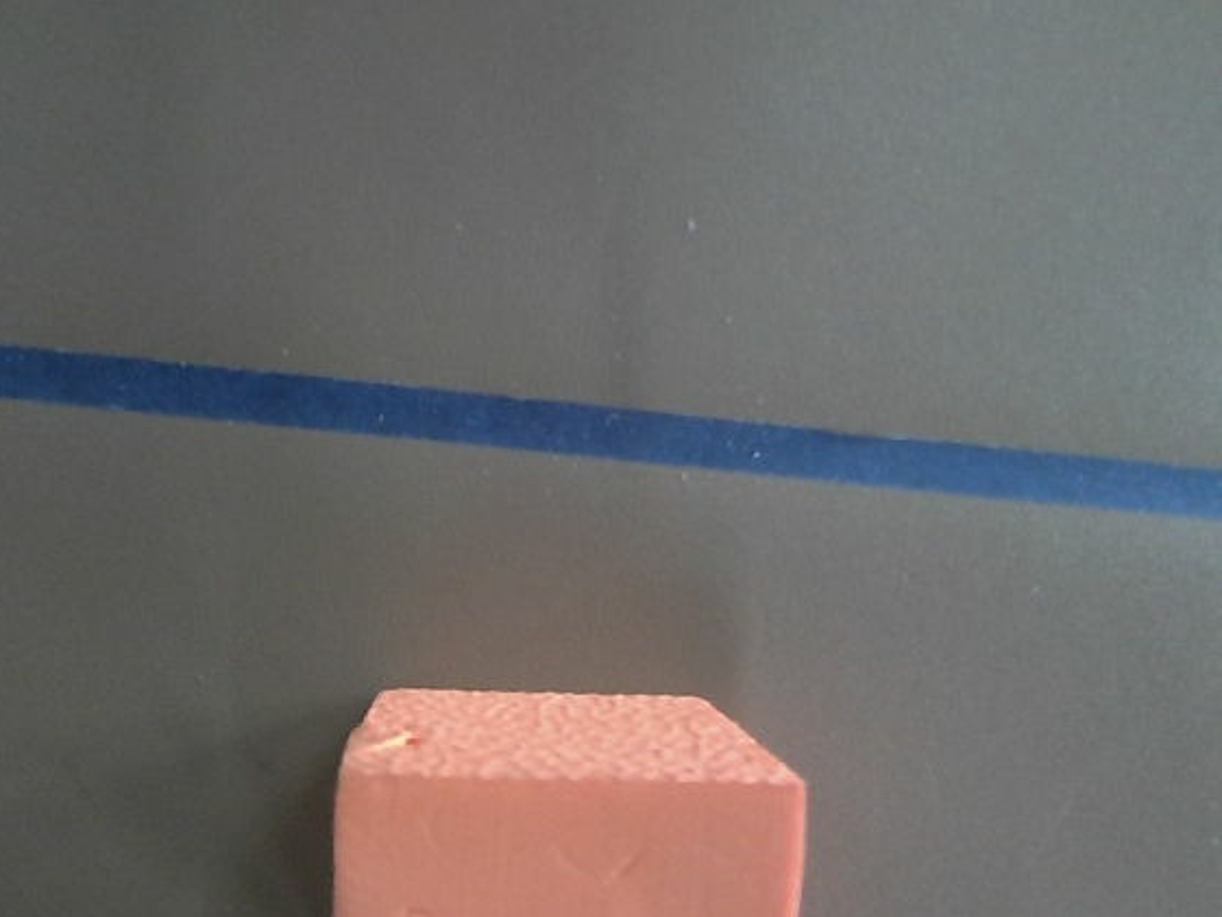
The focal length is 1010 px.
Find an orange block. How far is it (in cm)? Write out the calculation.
Location: (547, 848)
Edge pixels: (336, 848), (802, 848)
Size in pixels = 802 - 336 = 466 px
Physical size ≈ 5.8 cm
Depth = focal length * physical size / size in pixels = 1010 * 5.8 / 466 = 12.6 cm
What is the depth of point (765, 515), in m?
0.189
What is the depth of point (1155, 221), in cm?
19.5
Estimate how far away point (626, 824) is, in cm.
12.7
